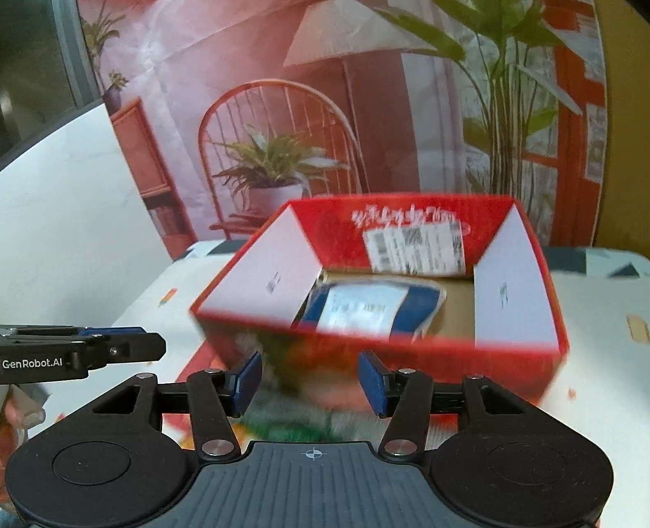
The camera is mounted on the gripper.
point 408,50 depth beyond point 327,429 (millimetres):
187
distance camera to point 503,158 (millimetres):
483
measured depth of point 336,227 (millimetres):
424
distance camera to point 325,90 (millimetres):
530
